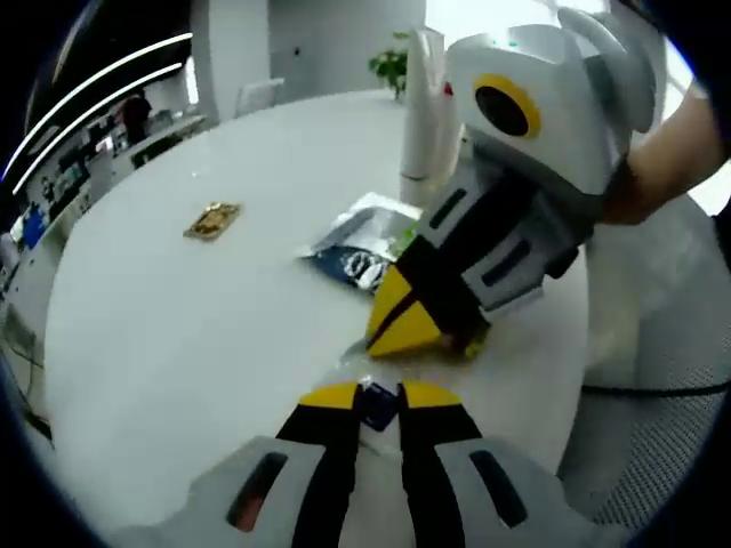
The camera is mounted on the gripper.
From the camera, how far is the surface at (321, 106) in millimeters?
I'd say 741 millimeters.

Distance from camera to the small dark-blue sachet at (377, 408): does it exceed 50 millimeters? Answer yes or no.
Yes.

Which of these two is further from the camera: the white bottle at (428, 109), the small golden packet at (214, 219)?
The small golden packet sits farther back.

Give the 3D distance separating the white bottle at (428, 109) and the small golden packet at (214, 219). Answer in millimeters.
Approximately 255 millimeters.

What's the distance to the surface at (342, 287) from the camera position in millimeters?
Looks like 175 millimeters.

